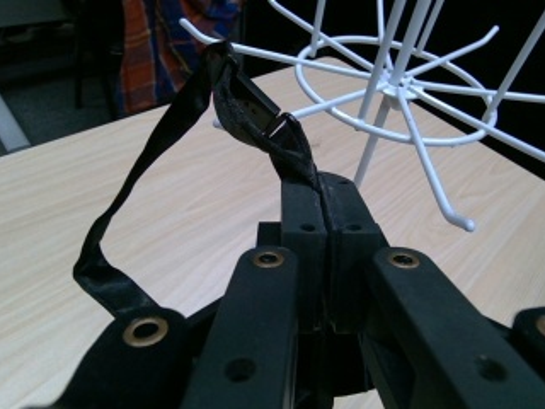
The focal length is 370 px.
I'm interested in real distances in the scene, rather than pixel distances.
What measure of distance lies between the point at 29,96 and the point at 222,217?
152.4 cm

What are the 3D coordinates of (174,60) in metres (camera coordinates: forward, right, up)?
(1.104, -0.288, 0.425)

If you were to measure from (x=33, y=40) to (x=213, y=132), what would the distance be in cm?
185.0

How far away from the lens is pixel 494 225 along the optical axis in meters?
0.422

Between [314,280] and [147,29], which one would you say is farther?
[147,29]

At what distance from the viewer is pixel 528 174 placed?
50.6 cm

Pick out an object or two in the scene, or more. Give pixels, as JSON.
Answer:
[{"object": "strap", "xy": [186, 111]}]

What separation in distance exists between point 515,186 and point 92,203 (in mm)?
516

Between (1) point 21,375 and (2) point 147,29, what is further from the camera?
(2) point 147,29

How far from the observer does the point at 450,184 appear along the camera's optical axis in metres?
0.465

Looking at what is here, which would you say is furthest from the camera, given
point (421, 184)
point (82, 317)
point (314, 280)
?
point (421, 184)

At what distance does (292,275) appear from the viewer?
2.82 inches

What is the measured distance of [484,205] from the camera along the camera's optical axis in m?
0.445

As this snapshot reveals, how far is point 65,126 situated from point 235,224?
4.301 ft

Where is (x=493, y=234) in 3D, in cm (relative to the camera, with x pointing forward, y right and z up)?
(41.3, 25.4, -3.4)

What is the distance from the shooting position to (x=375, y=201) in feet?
1.388

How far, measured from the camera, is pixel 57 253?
32.4 cm

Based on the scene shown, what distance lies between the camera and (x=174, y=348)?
58 millimetres
